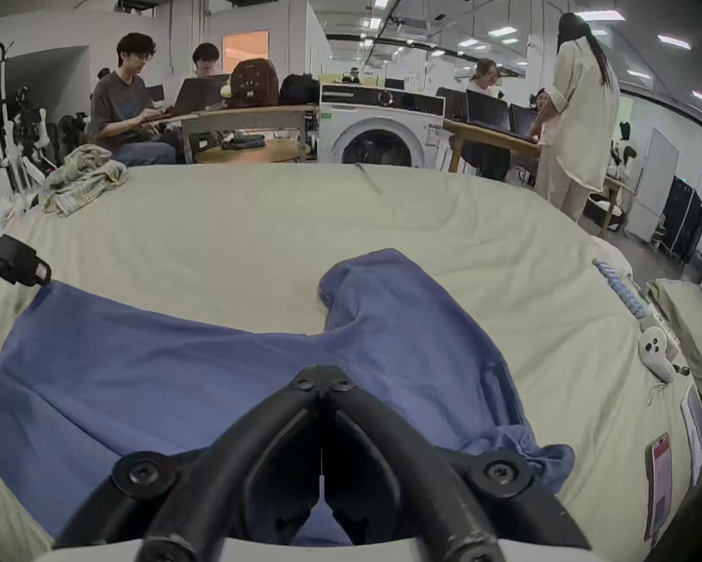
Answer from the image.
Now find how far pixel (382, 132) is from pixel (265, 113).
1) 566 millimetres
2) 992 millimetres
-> 1
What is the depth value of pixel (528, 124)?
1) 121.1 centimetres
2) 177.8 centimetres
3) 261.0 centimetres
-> 1
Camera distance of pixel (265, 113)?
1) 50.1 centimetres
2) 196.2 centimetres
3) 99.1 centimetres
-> 3
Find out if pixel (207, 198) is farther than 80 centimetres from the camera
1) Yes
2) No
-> 2
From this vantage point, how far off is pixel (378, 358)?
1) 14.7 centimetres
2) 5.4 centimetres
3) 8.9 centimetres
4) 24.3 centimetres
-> 4
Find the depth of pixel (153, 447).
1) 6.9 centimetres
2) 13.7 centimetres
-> 2
